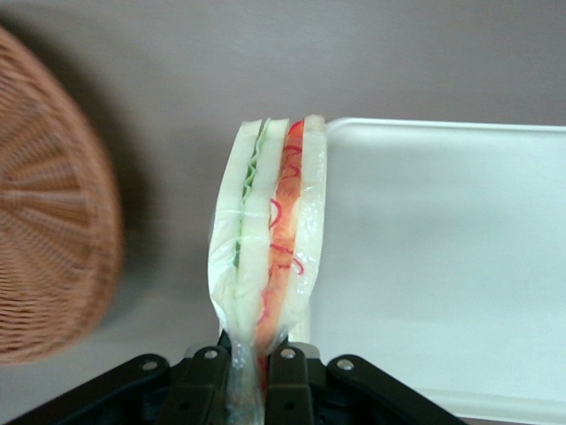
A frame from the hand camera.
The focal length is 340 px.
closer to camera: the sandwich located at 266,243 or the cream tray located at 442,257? The sandwich.
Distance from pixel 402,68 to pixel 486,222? Approximately 135 millimetres.
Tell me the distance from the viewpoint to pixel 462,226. Approximately 269 millimetres.
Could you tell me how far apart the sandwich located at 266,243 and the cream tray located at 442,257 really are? Approximately 204 millimetres.
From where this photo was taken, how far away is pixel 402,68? Approximately 237 millimetres.
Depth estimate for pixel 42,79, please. Approximately 203 millimetres.
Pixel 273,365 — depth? Approximately 111 millimetres.
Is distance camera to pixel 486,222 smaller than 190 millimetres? No.
